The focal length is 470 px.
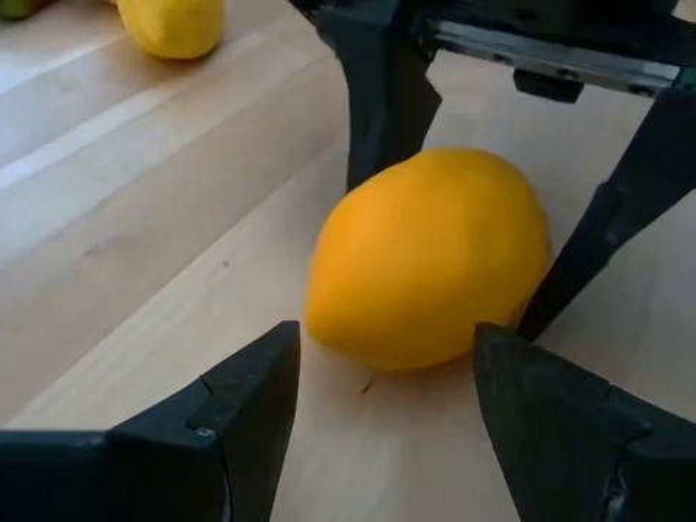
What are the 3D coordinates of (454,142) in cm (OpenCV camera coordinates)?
(4.9, -5.4, 21.7)

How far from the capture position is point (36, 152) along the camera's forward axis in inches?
7.39

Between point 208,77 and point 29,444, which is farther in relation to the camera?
point 208,77

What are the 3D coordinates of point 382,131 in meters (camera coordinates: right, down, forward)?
(0.011, -0.043, 0.155)

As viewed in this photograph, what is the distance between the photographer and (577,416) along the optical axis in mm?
66

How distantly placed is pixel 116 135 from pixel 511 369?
0.617ft

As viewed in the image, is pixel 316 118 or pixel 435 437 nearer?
pixel 435 437

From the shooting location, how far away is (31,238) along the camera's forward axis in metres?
0.161

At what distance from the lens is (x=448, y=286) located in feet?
0.365

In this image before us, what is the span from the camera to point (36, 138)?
194 mm

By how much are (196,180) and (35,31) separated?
154 millimetres

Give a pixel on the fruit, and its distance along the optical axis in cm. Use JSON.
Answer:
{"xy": [429, 260], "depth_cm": 11.0}

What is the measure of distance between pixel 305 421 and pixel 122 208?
0.106 meters

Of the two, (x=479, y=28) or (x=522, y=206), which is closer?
(x=522, y=206)

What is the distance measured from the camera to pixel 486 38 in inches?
5.66

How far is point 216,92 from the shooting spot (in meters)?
0.226

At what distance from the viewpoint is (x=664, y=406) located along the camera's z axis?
0.145 meters

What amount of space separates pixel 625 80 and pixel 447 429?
10.8 cm
